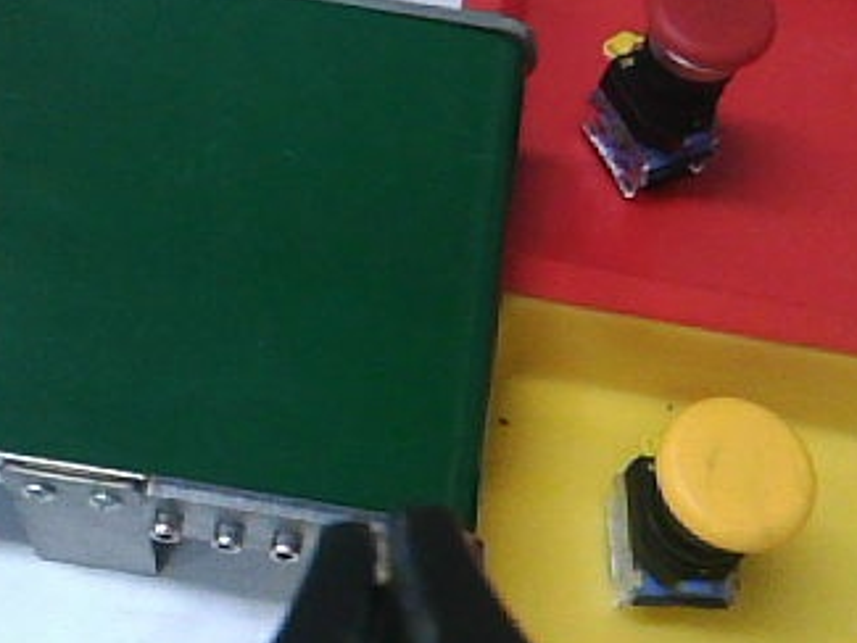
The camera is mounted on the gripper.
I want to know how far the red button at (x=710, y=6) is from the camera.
0.372 meters
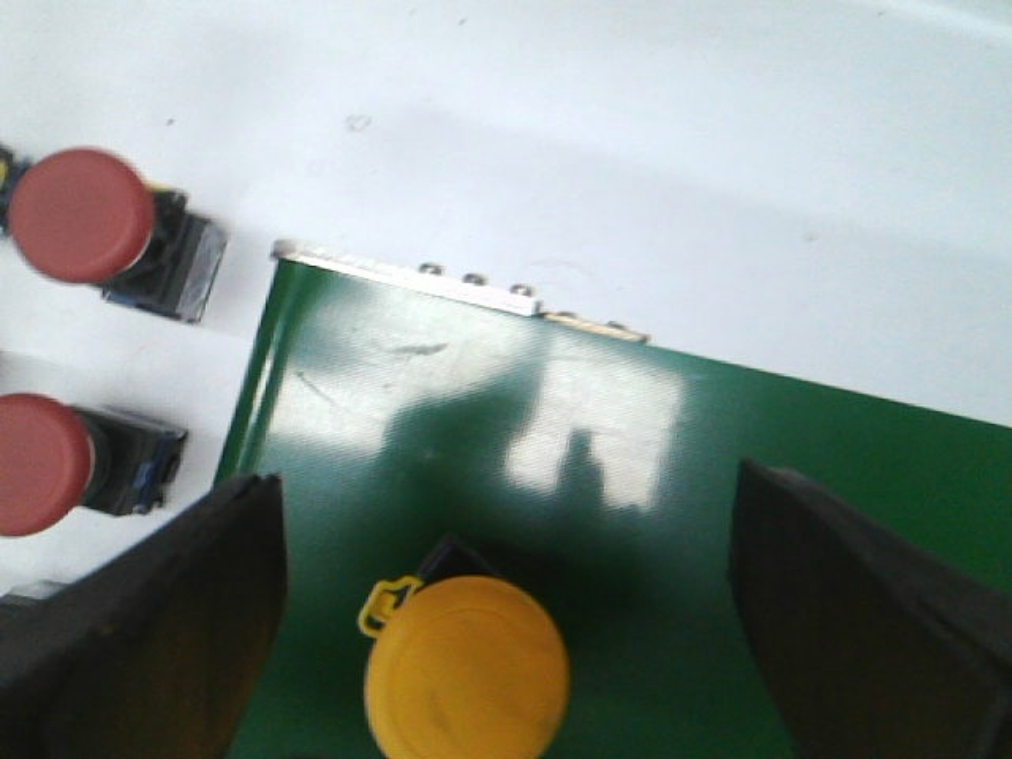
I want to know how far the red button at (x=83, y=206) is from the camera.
0.216 meters
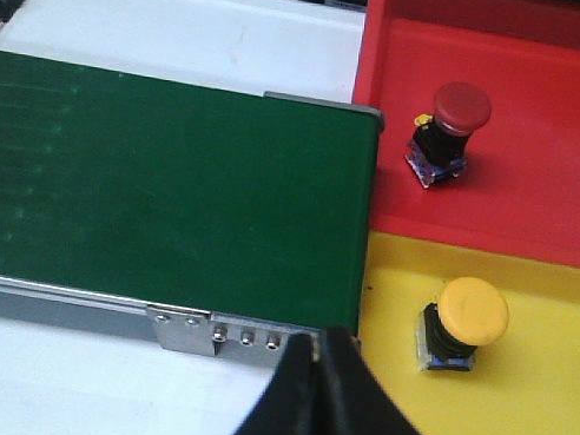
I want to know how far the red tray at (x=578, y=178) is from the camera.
0.446 meters
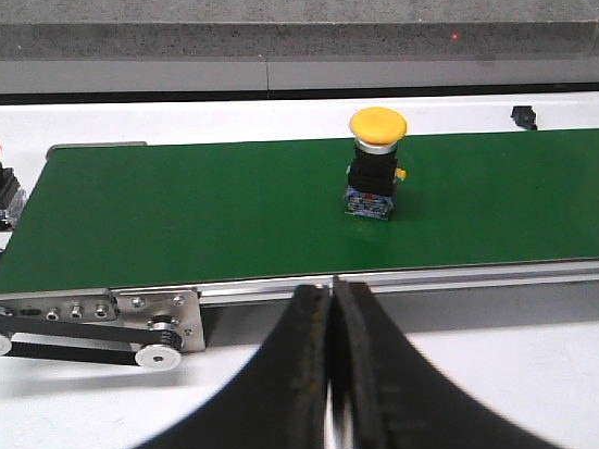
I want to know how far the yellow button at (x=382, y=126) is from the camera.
0.344 meters
